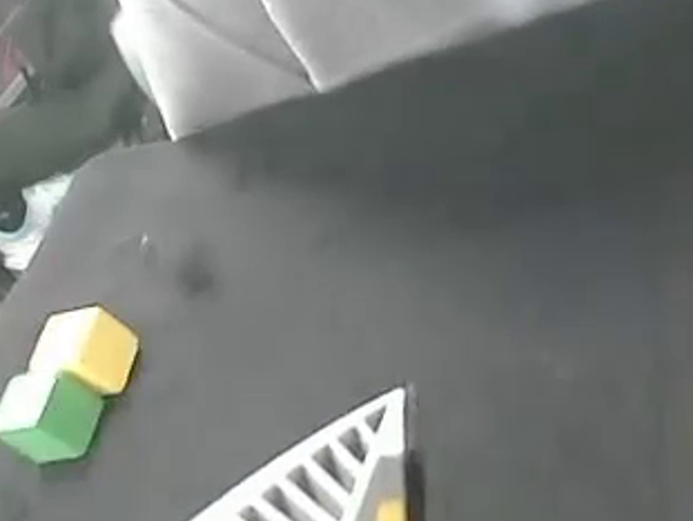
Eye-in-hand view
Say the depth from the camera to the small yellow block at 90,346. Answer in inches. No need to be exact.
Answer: It's 20 inches away.
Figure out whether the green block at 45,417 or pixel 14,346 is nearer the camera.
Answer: The closer one is the green block at 45,417.
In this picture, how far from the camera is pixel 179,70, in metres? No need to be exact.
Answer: Roughly 0.56 metres from the viewpoint.
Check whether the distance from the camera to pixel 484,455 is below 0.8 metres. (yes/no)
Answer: yes
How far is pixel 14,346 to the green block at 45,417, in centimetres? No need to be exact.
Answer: Around 12 centimetres, point to point.
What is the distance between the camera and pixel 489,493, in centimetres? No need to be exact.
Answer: The camera is 35 centimetres from pixel 489,493.
